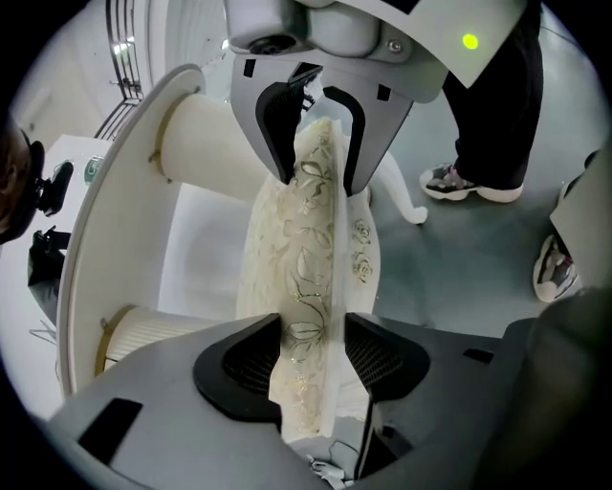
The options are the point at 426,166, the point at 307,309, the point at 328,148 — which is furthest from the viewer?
the point at 426,166

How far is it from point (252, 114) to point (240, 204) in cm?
76.7

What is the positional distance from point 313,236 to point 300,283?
3.3 cm

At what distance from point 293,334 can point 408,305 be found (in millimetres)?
451

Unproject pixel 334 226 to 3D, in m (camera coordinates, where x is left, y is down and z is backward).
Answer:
(-0.018, -0.012, -0.102)

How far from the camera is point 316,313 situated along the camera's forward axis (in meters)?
0.086

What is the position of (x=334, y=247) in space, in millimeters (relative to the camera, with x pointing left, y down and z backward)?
(-17, 3, -99)

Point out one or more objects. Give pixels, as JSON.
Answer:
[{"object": "white stool leg", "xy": [402, 196]}]

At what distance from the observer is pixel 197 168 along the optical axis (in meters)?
0.307

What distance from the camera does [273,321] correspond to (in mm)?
80

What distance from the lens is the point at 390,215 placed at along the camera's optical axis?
0.481m

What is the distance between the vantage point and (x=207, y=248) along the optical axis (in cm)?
64.1

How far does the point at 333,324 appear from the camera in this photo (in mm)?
86

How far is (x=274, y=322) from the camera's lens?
8.1 cm

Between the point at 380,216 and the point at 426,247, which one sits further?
the point at 380,216

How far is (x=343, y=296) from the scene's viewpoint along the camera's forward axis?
3.70 inches

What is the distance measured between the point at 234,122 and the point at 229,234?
0.549m

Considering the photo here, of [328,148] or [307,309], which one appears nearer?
[307,309]
